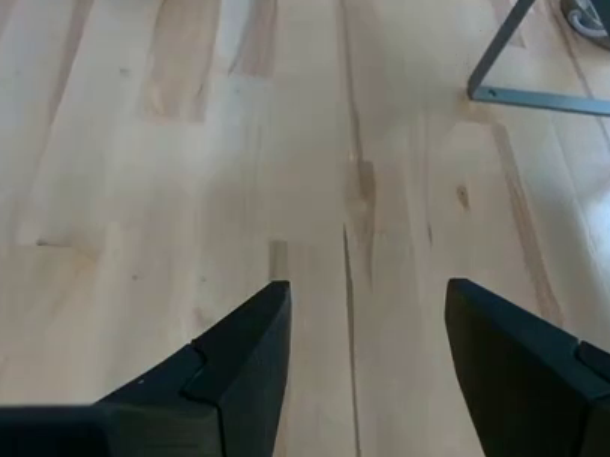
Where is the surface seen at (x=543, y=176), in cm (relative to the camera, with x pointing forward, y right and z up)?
(34.3, 17.3, 3.8)

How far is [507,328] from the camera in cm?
7.9

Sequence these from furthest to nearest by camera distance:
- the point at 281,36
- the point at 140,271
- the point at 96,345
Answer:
the point at 281,36
the point at 140,271
the point at 96,345

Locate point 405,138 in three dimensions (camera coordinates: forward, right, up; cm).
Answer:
(33.8, 7.1, 6.3)

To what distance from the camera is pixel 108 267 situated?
0.258 meters

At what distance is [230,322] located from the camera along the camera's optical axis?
0.271ft

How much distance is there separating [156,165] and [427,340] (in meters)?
0.186

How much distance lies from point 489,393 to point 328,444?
0.544 ft

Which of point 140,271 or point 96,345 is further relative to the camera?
point 140,271

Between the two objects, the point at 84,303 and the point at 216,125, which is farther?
the point at 216,125

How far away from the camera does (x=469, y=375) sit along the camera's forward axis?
0.092 metres

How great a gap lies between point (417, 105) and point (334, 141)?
7.7 centimetres

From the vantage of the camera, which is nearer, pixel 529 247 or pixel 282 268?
pixel 282 268

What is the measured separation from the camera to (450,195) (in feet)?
1.046

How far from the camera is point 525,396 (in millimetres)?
72

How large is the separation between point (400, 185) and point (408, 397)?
5.29 inches

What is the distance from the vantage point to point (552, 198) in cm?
33.3

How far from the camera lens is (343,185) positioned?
12.17 inches

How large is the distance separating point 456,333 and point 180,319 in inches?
7.05

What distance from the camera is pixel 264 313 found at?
0.086 meters

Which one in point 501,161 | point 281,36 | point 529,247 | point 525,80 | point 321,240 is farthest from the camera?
point 525,80

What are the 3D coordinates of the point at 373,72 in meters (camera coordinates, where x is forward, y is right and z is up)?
(0.366, 0.053, 0.118)

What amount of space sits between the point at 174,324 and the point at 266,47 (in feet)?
0.709
